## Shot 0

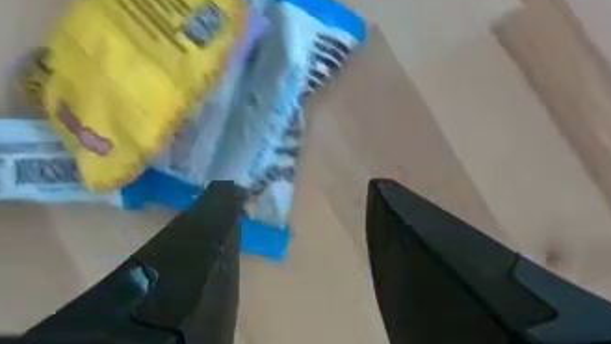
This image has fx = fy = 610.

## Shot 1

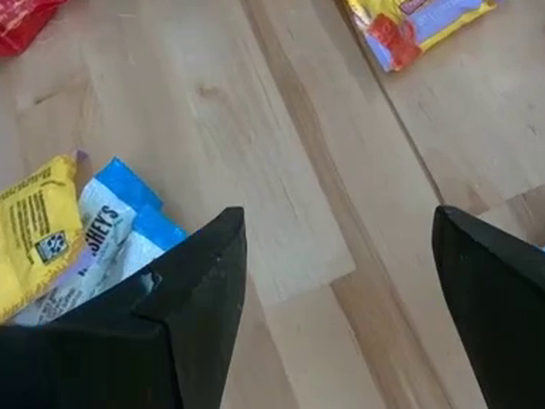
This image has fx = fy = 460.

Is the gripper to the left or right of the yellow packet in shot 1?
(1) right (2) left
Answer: 1
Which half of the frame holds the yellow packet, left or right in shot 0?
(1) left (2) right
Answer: 1
